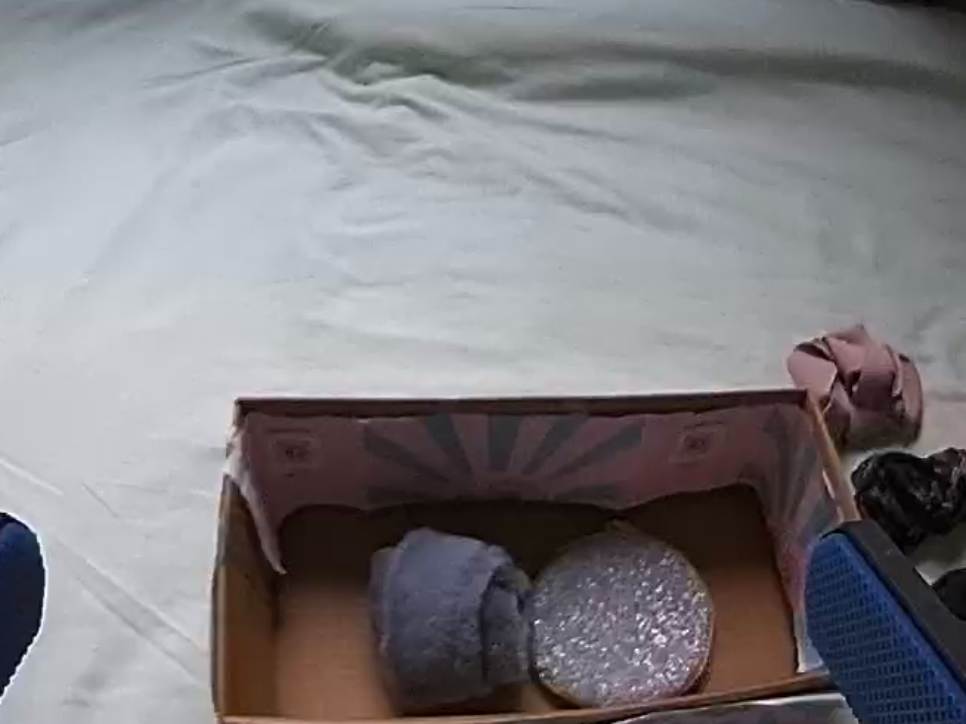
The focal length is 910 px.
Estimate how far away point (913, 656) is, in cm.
8.0
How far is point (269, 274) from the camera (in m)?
0.64
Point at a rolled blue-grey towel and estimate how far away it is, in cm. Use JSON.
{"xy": [446, 618], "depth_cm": 40.2}
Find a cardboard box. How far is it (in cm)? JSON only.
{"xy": [266, 529], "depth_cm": 45.2}
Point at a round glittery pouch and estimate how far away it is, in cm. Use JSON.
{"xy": [621, 621], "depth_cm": 45.0}
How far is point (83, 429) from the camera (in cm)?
53.8
